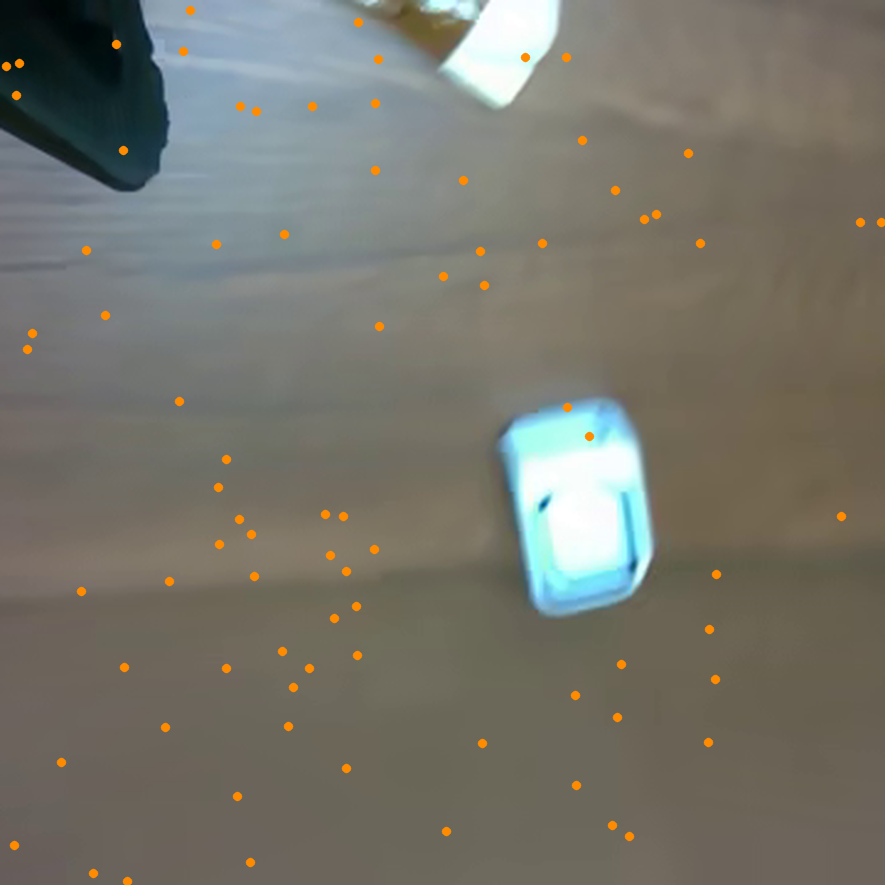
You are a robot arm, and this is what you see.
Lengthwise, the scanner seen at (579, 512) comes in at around 151 mm.
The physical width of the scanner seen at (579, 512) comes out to 98 mm.
